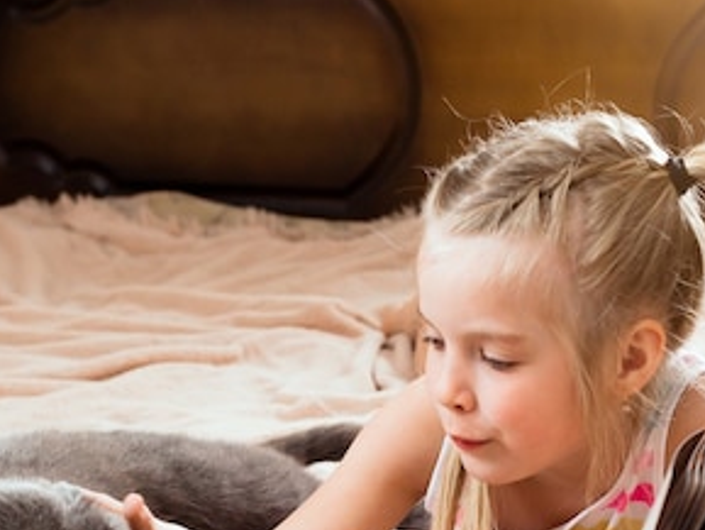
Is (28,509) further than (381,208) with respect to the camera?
No

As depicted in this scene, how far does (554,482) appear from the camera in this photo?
5.25 feet

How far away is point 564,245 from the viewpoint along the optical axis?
144 cm

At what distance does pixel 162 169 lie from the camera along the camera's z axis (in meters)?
3.32

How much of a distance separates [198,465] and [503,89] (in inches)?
62.3

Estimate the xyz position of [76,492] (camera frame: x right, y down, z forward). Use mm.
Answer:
(-208, 171, 1482)

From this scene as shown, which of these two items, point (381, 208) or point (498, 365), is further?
point (381, 208)

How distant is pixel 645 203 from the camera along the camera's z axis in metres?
1.45

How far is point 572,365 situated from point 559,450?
8cm

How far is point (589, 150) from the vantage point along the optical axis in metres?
1.48

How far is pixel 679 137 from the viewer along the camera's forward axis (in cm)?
318

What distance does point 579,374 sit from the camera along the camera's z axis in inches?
56.8

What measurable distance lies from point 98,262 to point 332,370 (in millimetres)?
660

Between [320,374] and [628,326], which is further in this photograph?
[320,374]

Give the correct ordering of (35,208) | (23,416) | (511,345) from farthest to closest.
(35,208) > (23,416) > (511,345)

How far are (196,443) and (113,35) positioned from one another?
1.64 m

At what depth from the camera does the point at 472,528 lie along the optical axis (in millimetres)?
1596

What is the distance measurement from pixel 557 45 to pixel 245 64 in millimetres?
516

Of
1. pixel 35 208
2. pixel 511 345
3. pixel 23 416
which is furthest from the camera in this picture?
pixel 35 208

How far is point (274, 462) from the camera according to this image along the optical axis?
5.92ft

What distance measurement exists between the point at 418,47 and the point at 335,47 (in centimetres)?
14

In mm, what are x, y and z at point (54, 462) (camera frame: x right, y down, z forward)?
(-251, 167, 1659)

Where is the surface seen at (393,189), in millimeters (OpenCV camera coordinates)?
(68, -124, 3250)
